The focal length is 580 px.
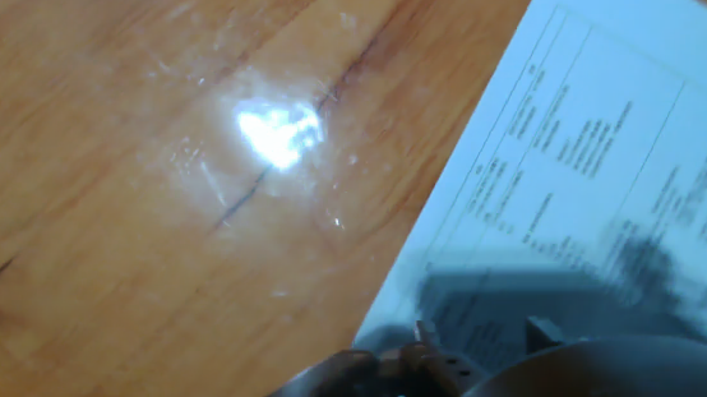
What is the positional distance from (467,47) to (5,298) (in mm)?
285

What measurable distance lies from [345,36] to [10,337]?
0.796 feet

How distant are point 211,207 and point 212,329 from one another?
6.7 cm

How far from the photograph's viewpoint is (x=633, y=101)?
12.78 inches

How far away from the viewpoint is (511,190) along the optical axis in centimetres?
32.4

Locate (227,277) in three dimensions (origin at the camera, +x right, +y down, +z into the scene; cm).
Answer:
(-6.9, 4.4, 32.1)

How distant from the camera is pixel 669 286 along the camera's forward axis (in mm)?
326

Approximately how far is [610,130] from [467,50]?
9.4 centimetres

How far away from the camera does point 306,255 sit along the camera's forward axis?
12.69 inches

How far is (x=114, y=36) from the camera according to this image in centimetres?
31.9

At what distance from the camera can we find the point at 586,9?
0.324m

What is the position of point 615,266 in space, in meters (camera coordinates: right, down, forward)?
(0.150, 0.039, 0.325)

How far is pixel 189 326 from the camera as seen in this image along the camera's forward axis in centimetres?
32.1

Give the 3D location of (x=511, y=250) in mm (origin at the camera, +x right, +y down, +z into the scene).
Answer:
(90, 30, 324)

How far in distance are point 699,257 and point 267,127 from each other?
0.259 meters

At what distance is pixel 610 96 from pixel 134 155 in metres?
0.267

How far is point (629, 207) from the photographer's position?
0.325 m

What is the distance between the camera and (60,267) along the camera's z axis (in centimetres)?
31.9
